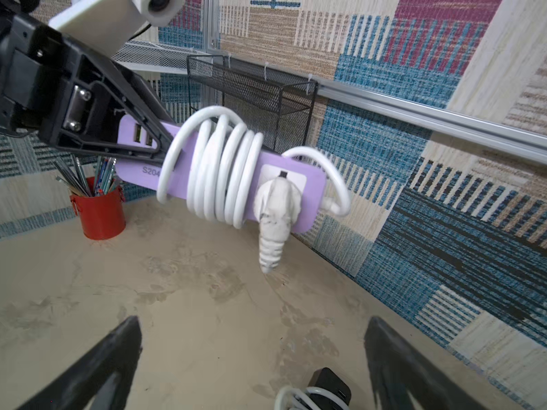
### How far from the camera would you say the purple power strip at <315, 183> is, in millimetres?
170 millimetres.

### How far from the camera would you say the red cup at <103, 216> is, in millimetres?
505 millimetres.

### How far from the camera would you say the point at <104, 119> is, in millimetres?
157 millimetres.

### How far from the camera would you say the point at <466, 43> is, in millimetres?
373 millimetres.

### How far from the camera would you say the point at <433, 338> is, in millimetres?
537 millimetres.

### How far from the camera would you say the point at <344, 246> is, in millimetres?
620 millimetres.

